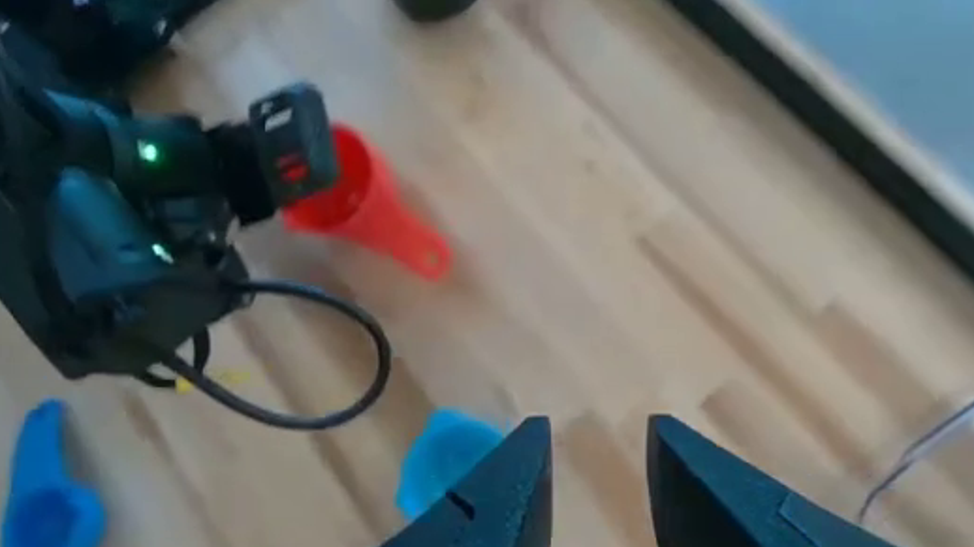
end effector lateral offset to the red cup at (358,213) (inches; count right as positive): -5.5
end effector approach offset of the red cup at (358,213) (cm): 32.3
